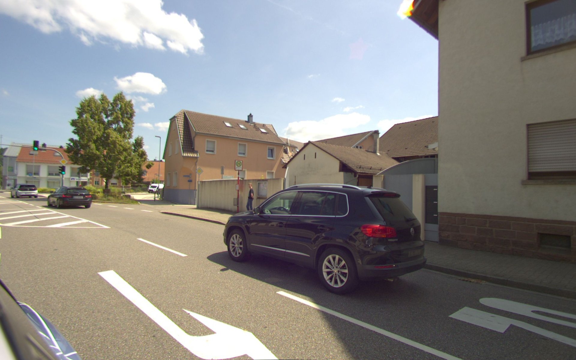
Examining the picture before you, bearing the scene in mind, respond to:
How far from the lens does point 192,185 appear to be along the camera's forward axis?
2937cm

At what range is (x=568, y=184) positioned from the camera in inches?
257

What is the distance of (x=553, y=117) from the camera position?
22.2 feet

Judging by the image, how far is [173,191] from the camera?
102 feet

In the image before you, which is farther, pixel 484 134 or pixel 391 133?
pixel 391 133

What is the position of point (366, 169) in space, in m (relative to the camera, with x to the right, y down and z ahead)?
(6.34, -0.66, 22.80)

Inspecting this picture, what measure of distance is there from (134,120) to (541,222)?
3590 centimetres

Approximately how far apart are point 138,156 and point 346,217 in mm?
33211

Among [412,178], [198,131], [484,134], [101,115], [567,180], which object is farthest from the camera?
[101,115]

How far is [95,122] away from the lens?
103 ft

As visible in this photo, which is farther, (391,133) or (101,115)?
(391,133)

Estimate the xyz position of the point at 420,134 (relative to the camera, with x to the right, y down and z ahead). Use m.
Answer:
(14.53, -4.58, 31.84)

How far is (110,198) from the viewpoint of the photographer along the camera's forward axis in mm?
28323

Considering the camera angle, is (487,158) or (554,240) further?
(487,158)

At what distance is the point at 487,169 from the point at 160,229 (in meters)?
10.5

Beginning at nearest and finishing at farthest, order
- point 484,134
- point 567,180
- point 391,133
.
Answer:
point 567,180, point 484,134, point 391,133

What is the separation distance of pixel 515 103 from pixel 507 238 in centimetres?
319

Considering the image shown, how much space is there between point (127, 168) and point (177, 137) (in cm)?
565

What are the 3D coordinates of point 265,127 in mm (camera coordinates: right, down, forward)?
(-2388, -6552, 38755)

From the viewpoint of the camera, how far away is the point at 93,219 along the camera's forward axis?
1356cm

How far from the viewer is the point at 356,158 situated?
82.4 feet

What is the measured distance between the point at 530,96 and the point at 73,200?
2262cm

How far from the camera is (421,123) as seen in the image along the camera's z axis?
34799mm
